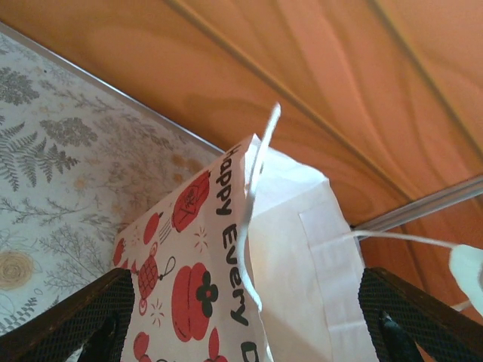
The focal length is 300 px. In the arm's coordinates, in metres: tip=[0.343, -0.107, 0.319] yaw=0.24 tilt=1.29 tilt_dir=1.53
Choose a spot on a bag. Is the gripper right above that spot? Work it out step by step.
Bag: at (211, 286)
Going straight down, the gripper lands: below the image
Gap right in the image ≈ 0.058 m
Gap up in the image ≈ 0.040 m
Image right, in the arm's axes = (cos(yaw), sin(yaw)) = (cos(0.24), sin(0.24)) = (0.971, 0.238)
Image up, in the arm's axes = (-sin(yaw), cos(yaw)) = (-0.238, 0.971)
Move = gap right * image right + gap up * image up = 0.058 * (0.971, 0.238) + 0.040 * (-0.238, 0.971) = (0.047, 0.053) m
Goal = tip + move = (0.343, -0.107) + (0.047, 0.053) = (0.390, -0.054) m
Distance to move = sqrt(0.047^2 + 0.053^2) = 0.071 m
Lined up (within 0.02 m)? 0.071 >= 0.02, so no
